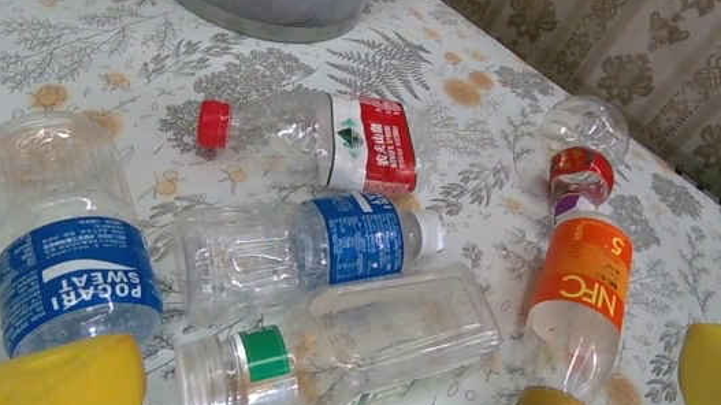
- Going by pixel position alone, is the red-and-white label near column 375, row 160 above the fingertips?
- Yes.
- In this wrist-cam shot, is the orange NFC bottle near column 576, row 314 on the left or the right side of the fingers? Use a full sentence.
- Measured against the claw, the orange NFC bottle near column 576, row 314 lies right.
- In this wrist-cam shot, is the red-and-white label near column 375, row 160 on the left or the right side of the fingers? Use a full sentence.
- Measured against the claw, the red-and-white label near column 375, row 160 lies left.
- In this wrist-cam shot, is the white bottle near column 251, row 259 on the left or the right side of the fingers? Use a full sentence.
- Measured against the claw, the white bottle near column 251, row 259 lies left.
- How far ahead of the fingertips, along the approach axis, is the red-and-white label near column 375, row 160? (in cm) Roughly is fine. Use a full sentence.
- To be level with the red-and-white label near column 375, row 160, the gripper must still advance 27 centimetres.
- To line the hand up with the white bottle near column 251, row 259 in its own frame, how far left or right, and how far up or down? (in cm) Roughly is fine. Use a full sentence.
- It's 8 centimetres to the left and 9 centimetres down in the gripper's frame.
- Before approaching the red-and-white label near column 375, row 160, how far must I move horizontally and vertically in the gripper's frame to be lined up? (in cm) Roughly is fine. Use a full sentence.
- It's 2 centimetres to the left and 9 centimetres down in the gripper's frame.
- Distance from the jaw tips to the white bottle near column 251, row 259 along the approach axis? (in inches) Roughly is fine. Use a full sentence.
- For the fingertips to be even with the white bottle near column 251, row 259, the arm must advance 6 inches.
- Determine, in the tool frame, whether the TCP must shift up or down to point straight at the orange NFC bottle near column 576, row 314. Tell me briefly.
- You'd move down.
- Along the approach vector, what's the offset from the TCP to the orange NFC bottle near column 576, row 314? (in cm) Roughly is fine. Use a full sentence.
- Along where the gripper points, the separation between its tips and the orange NFC bottle near column 576, row 314 is 19 centimetres.
